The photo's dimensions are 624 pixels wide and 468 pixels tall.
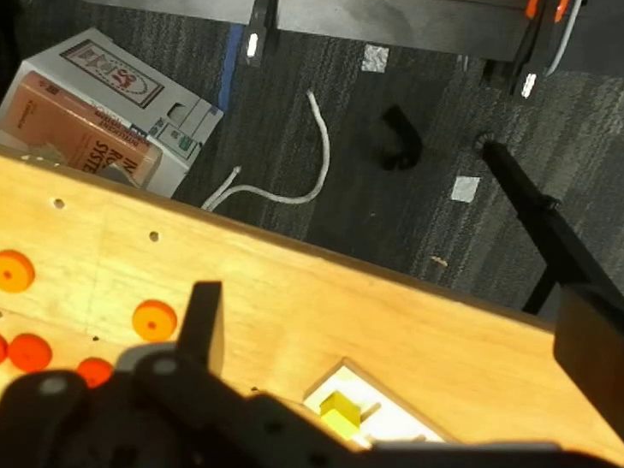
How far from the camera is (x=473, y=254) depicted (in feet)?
4.729

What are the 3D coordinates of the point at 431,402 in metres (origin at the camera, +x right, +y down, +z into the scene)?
(0.102, 0.144, 0.545)

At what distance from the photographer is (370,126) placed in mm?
1354

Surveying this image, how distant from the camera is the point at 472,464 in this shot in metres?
0.095

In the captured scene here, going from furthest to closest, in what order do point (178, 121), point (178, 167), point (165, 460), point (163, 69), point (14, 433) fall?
point (163, 69)
point (178, 121)
point (178, 167)
point (165, 460)
point (14, 433)

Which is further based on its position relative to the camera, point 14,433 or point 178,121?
point 178,121

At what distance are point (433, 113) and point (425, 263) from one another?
347mm

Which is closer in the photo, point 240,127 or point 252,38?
point 252,38

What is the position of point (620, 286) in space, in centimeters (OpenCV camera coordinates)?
(68.1, 11.5, 143.9)

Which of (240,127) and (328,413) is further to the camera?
(240,127)

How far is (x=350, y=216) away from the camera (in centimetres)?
143.4

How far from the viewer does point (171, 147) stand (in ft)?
3.597

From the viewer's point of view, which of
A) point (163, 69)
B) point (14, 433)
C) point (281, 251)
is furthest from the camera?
point (163, 69)

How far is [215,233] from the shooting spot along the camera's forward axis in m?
0.491

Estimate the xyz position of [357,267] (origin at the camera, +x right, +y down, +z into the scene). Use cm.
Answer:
(3.6, 2.6, 50.3)

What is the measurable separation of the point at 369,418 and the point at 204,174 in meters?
0.973

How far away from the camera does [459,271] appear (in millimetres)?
1462

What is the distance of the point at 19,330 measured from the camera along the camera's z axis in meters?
0.553

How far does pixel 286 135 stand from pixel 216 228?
91.6 centimetres

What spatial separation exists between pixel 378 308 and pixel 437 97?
0.906 m

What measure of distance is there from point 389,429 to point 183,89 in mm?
954

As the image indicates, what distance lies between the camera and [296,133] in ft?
4.518

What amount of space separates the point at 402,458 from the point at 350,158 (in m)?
1.310
